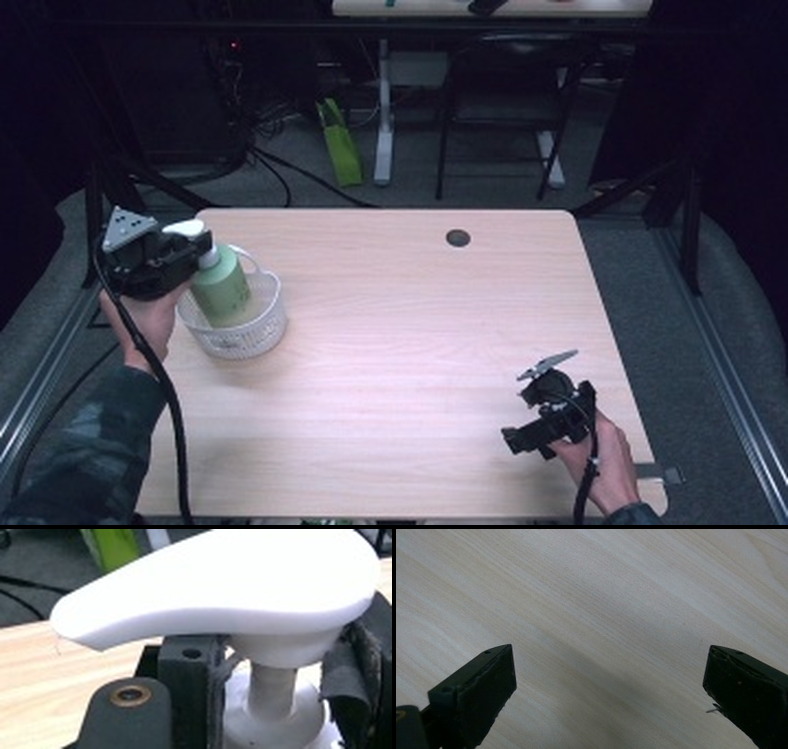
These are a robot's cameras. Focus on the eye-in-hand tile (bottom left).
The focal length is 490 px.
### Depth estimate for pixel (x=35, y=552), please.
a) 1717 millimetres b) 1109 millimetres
a

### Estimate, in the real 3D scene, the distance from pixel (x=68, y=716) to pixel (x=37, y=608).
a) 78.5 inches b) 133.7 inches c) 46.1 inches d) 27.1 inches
c

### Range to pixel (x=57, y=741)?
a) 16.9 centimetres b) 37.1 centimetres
b

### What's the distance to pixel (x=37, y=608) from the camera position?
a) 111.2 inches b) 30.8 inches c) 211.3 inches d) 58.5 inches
d

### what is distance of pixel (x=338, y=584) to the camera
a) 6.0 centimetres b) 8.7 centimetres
b

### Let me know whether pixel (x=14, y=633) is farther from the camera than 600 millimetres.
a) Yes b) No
b

